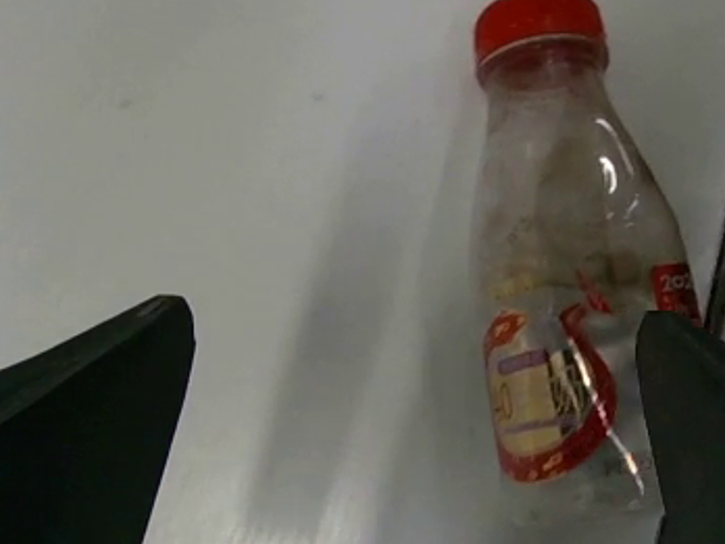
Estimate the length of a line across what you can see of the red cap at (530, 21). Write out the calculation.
Real size ≈ 3.7 cm
Edge pixels: (475, 33), (597, 8)
Size in the image = sqrt((597 - 475)^2 + (33 - 8)^2) = 125 px
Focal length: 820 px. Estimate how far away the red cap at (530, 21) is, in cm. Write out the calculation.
Depth = focal length * real size / size in the image = 820 * 3.7 / 125 = 24.3 cm
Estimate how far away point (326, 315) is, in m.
0.25
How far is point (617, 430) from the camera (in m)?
0.19
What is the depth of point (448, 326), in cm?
25.0
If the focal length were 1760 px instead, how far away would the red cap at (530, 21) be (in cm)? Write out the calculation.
Depth = focal length * real size / size in the image = 1760 * 3.7 / 125 = 52.1 cm
